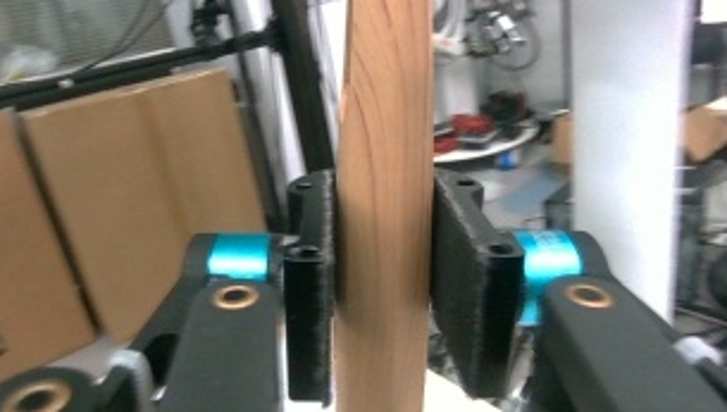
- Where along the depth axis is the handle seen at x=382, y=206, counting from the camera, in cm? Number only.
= 9.7
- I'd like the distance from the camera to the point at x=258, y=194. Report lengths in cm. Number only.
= 221.5
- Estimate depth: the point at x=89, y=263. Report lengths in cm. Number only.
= 180.6
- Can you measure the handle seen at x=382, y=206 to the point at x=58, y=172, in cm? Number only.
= 192.0
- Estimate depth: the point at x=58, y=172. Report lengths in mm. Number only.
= 1699
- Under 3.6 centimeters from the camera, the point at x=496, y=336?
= No.
